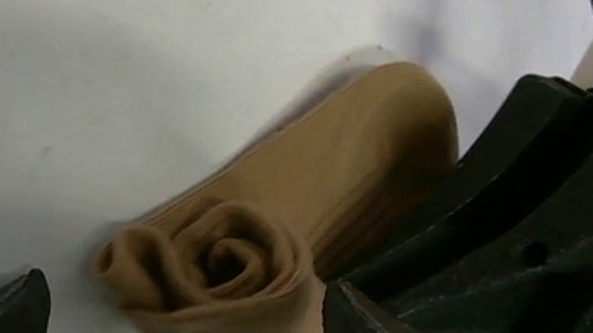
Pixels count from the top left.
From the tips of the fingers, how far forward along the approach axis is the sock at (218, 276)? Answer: Approximately 2cm.
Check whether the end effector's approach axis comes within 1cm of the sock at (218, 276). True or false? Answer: False
